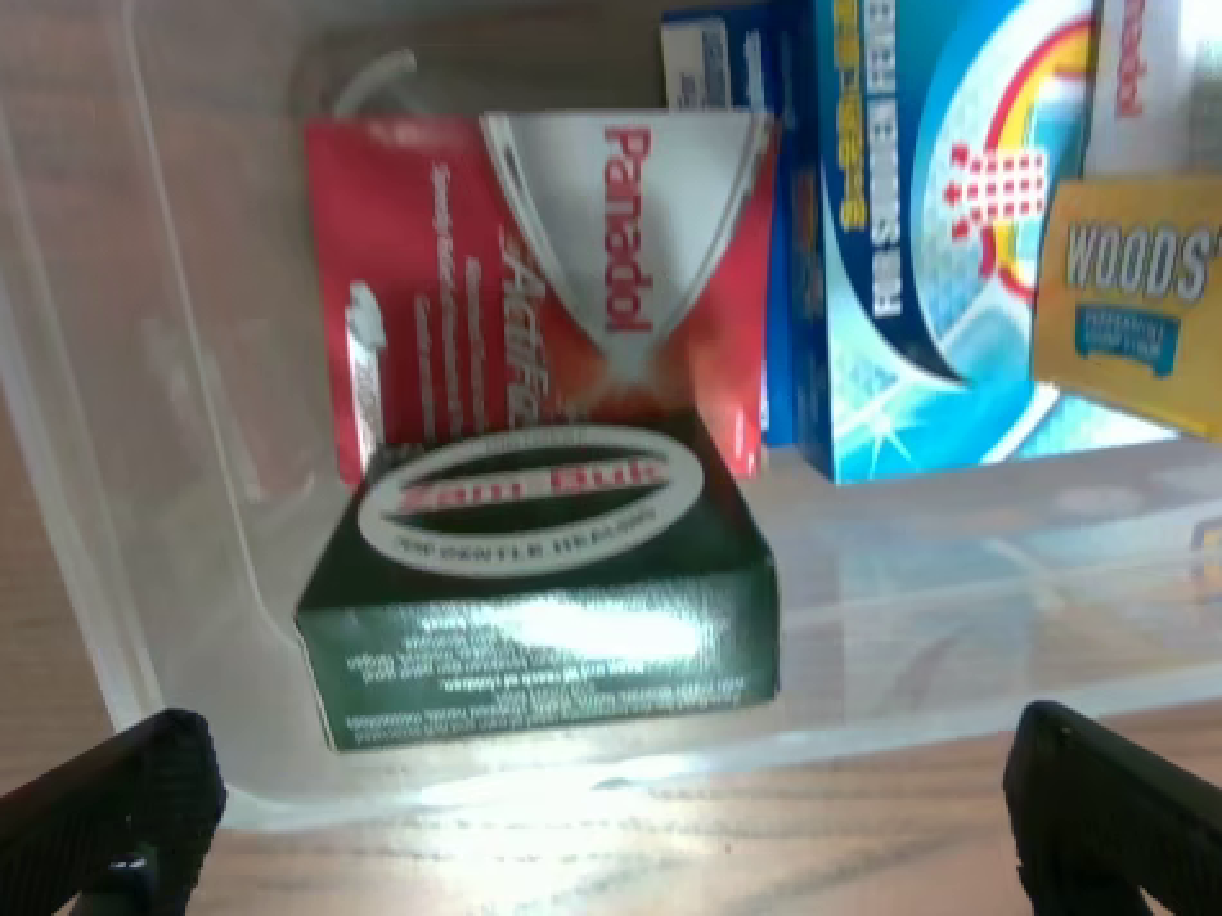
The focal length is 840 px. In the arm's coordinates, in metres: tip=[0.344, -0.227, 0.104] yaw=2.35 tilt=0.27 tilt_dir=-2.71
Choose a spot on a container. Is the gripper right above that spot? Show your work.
Container: at (1143, 577)
Going straight down, the gripper lands at: (573, 669)
Gap right in the image ≈ 0.157 m
Gap up in the image ≈ -0.023 m, ignoring height (the point only appears above the landing spot because of the viewpoint)
Image right, in the arm's axes = (cos(yaw), sin(yaw)) = (cos(2.35), sin(2.35)) = (-0.703, 0.711)
Image up, in the arm's axes = (-sin(yaw), cos(yaw)) = (-0.711, -0.703)
Move = gap right × image right + gap up × image up = 0.157 × (-0.703, 0.711) + (-0.023) × (-0.711, -0.703) = (-0.094, 0.128) m
New position = tip + move = (0.344, -0.227) + (-0.094, 0.128) = (0.250, -0.099) m
Length of the move = √((-0.094)² + 0.128²) = 0.159 m
Lined up (within 0.02 m)? 0.159 ≥ 0.02, so no
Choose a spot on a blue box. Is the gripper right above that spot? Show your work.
Blue box: at (942, 70)
Going straight down, the gripper lands at: (573, 669)
Gap right in the image ≈ 0.075 m
Gap up in the image ≈ 0.093 m
Image right, in the arm's axes = (cos(yaw), sin(yaw)) = (cos(2.35), sin(2.35)) = (-0.703, 0.711)
Image up, in the arm's axes = (-sin(yaw), cos(yaw)) = (-0.711, -0.703)
Move = gap right × image right + gap up × image up = 0.075 × (-0.703, 0.711) + 0.093 × (-0.711, -0.703) = (-0.119, -0.012) m
New position = tip + move = (0.344, -0.227) + (-0.119, -0.012) = (0.225, -0.239) m
Length of the move = √((-0.119)² + (-0.012)²) = 0.120 m
Lined up (within 0.02 m)? 0.120 ≥ 0.02, so no
